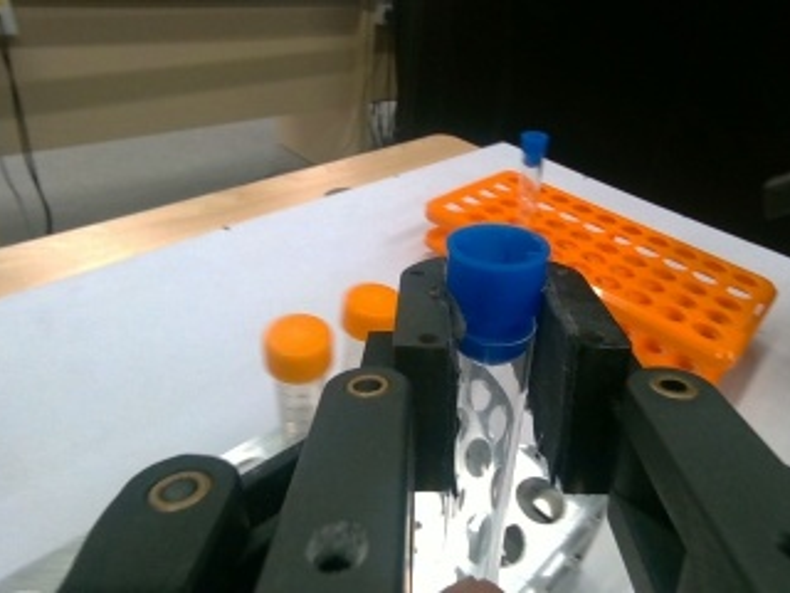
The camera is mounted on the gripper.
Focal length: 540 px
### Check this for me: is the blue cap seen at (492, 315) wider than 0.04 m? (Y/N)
N.

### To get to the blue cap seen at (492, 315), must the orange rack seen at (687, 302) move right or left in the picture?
Left.

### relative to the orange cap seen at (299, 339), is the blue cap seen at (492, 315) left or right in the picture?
Right.

